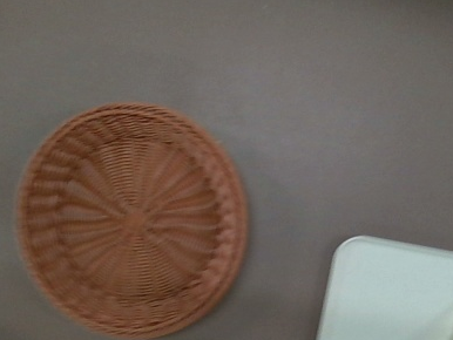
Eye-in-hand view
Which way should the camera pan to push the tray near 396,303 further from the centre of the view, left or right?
Left
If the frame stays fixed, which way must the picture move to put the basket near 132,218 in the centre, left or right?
Right
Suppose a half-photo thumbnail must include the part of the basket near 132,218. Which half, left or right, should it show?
Left
